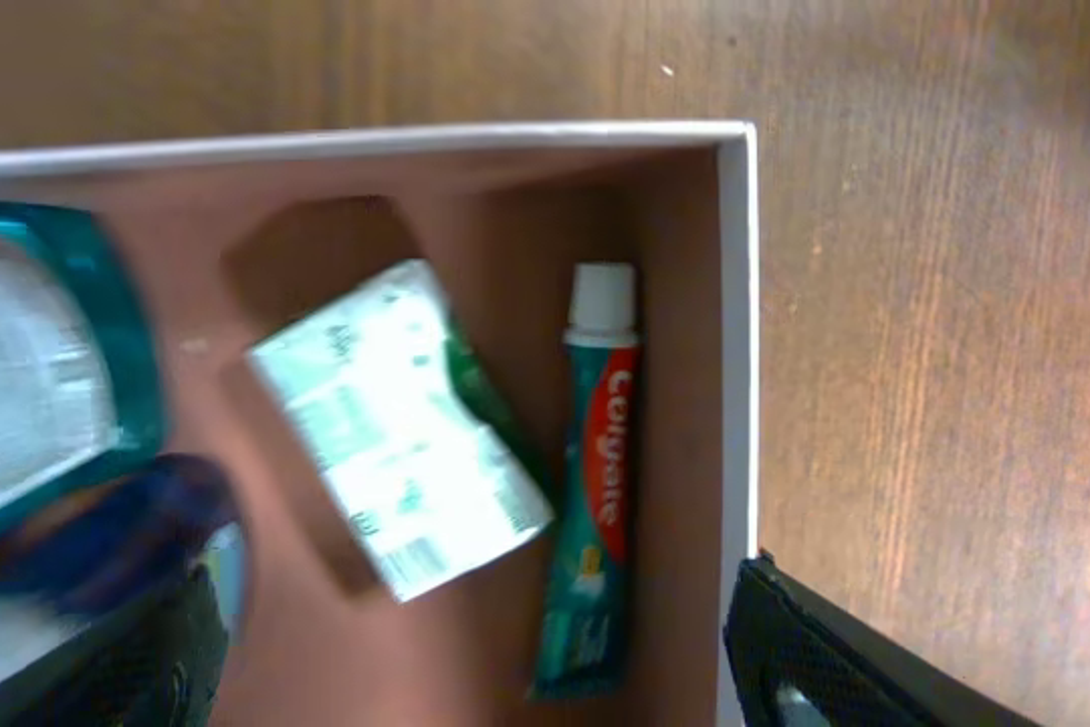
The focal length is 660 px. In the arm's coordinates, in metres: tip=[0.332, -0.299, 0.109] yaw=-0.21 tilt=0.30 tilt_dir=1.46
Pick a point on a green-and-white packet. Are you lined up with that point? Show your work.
Green-and-white packet: pixel (404, 429)
Where the gripper would land: (487, 441)
Gap right in the picture ~ -0.022 m
Gap up in the picture ~ 0.003 m
Picture right, in the arm's axes = (cos(yaw), sin(yaw)) = (cos(-0.21), sin(-0.21)) = (0.978, -0.208)
Picture up, in the arm's axes = (-sin(yaw), cos(yaw)) = (0.208, 0.978)
Move = gap right * picture right + gap up * picture up = -0.022 * (0.978, -0.208) + 0.003 * (0.208, 0.978) = (-0.021, 0.008) m
New position = tip + move = (0.332, -0.299) + (-0.021, 0.008) = (0.311, -0.291) m
Distance to move = sqrt((-0.021)**2 + 0.008**2) = 0.022 m
Lined up (within 0.02 m)? 0.022 >= 0.02, so no
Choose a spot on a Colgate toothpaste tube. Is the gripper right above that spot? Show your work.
Colgate toothpaste tube: pixel (590, 503)
Where the gripper would land: (487, 441)
Gap right in the picture ~ 0.030 m
Gap up in the picture ~ -0.022 m
Picture right, in the arm's axes = (cos(yaw), sin(yaw)) = (cos(-0.21), sin(-0.21)) = (0.978, -0.208)
Picture up, in the arm's axes = (-sin(yaw), cos(yaw)) = (0.208, 0.978)
Move = gap right * picture right + gap up * picture up = 0.030 * (0.978, -0.208) + (-0.022) * (0.208, 0.978) = (0.025, -0.028) m
New position = tip + move = (0.332, -0.299) + (0.025, -0.028) = (0.357, -0.327) m
Distance to move = sqrt(0.025**2 + (-0.028)**2) = 0.038 m
Lined up (within 0.02 m)? 0.038 >= 0.02, so no
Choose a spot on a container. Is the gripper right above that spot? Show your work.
Container: pixel (735, 346)
Where the gripper would land: (487, 441)
Gap right in the picture ~ 0.047 m
Gap up in the picture ~ 0.033 m
Picture right, in the arm's axes = (cos(yaw), sin(yaw)) = (cos(-0.21), sin(-0.21)) = (0.978, -0.208)
Picture up, in the arm's axes = (-sin(yaw), cos(yaw)) = (0.208, 0.978)
Move = gap right * picture right + gap up * picture up = 0.047 * (0.978, -0.208) + 0.033 * (0.208, 0.978) = (0.053, 0.022) m
New position = tip + move = (0.332, -0.299) + (0.053, 0.022) = (0.385, -0.277) m
Distance to move = sqrt(0.053**2 + 0.022**2) = 0.057 m
Lined up (within 0.02 m)? 0.057 >= 0.02, so no
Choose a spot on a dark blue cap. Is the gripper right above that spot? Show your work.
Dark blue cap: pixel (116, 536)
Where the gripper would land: (487, 441)
Gap right in the picture ~ -0.092 m
Gap up in the picture ~ -0.021 m
Picture right, in the arm's axes = (cos(yaw), sin(yaw)) = (cos(-0.21), sin(-0.21)) = (0.978, -0.208)
Picture up, in the arm's axes = (-sin(yaw), cos(yaw)) = (0.208, 0.978)
Move = gap right * picture right + gap up * picture up = -0.092 * (0.978, -0.208) + (-0.021) * (0.208, 0.978) = (-0.094, -0.001) m
New position = tip + move = (0.332, -0.299) + (-0.094, -0.001) = (0.238, -0.300) m
Distance to move = sqrt((-0.094)**2 + (-0.001)**2) = 0.094 m
Lined up (within 0.02 m)? 0.094 >= 0.02, so no
